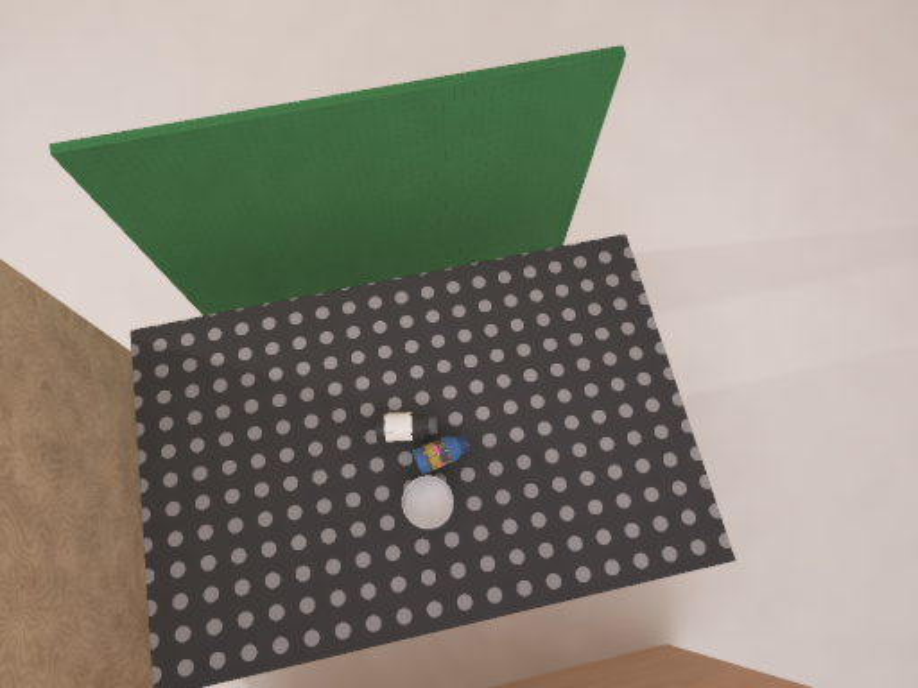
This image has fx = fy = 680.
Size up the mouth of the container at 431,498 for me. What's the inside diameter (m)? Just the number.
0.079
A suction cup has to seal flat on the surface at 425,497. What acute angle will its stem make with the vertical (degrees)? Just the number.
0
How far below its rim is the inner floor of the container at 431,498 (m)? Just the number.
0.045
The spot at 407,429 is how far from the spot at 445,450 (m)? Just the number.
0.073
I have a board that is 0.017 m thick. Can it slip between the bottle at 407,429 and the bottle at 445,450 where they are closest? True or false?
False.
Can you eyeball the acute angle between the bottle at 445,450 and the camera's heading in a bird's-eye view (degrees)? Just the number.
65
